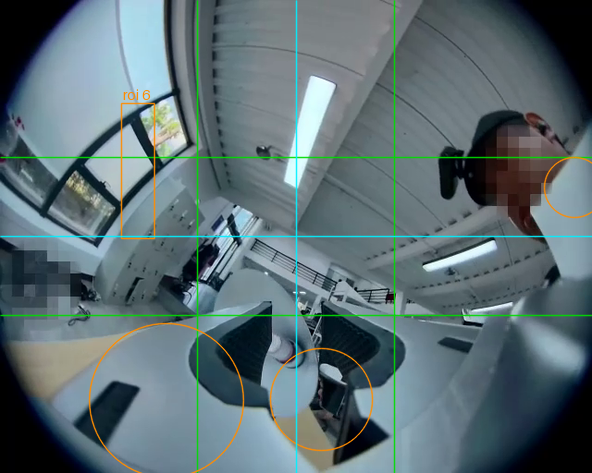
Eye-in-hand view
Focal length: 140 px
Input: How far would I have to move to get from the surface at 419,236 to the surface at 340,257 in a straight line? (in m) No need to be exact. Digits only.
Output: 1.6
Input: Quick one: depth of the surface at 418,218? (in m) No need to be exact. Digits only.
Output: 1.6
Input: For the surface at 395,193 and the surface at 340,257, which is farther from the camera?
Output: surface at 340,257
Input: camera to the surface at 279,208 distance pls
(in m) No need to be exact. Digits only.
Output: 2.9
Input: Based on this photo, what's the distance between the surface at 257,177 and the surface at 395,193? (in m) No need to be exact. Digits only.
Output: 2.2
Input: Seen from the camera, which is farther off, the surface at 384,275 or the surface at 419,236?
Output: surface at 384,275
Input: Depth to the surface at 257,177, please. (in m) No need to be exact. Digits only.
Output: 2.4
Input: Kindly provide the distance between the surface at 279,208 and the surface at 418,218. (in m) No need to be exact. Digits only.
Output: 2.4
